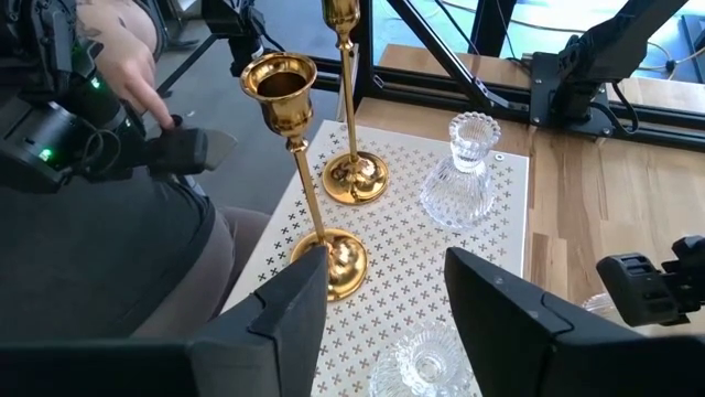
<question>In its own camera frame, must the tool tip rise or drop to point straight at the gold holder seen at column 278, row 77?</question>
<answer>Head up to aim at the gold holder seen at column 278, row 77.</answer>
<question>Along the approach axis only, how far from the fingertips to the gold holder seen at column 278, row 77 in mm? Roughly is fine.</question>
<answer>75 mm or so.</answer>
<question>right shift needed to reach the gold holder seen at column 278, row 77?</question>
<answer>No</answer>
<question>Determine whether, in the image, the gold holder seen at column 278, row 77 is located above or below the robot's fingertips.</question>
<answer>In the image, the gold holder seen at column 278, row 77 is above the robot's fingertips.</answer>
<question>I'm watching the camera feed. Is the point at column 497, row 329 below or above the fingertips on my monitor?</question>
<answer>The point at column 497, row 329 appears below the fingertips in the image.</answer>
